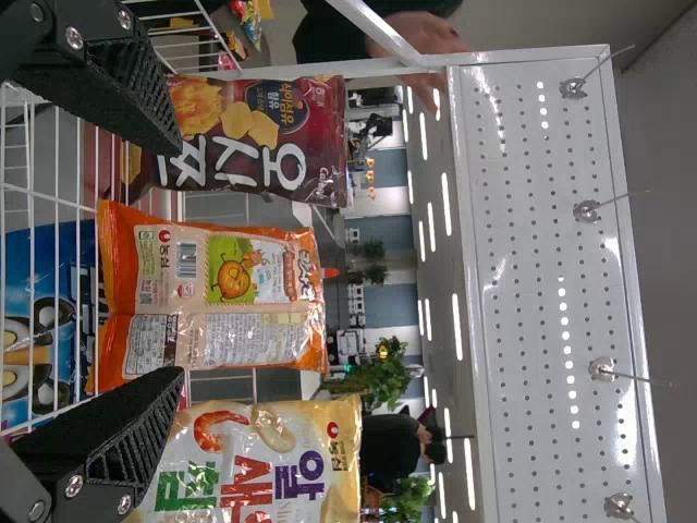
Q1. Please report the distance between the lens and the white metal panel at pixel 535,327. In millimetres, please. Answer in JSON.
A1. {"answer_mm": 480}

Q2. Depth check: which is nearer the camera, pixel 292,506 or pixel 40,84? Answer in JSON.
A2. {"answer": "pixel 40,84"}

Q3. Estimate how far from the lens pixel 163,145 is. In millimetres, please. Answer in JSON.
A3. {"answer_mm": 136}

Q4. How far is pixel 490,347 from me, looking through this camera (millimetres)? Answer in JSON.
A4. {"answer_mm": 477}

